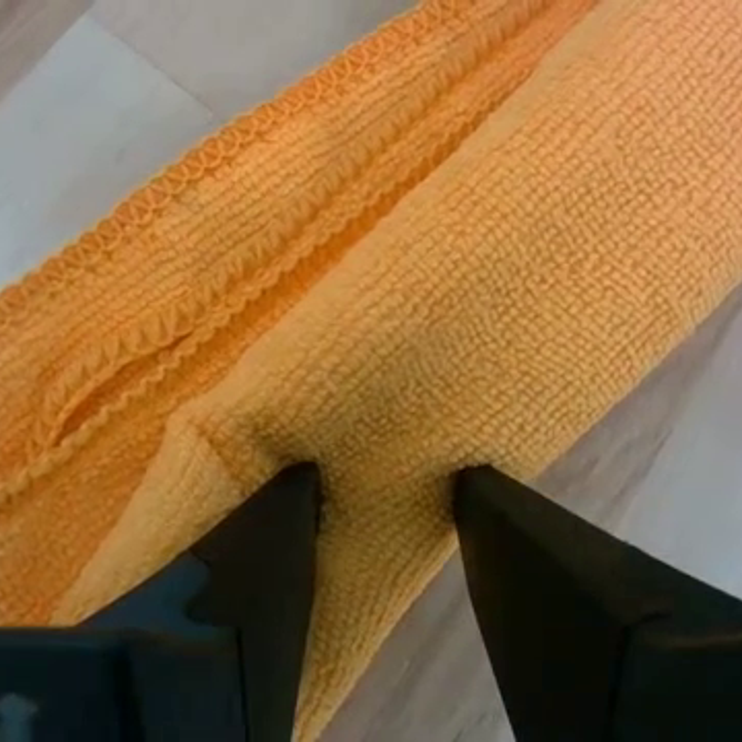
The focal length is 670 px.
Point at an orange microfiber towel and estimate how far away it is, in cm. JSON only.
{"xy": [386, 289], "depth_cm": 9.9}
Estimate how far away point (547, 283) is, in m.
0.103
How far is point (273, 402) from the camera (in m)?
0.098
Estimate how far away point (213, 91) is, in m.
0.113
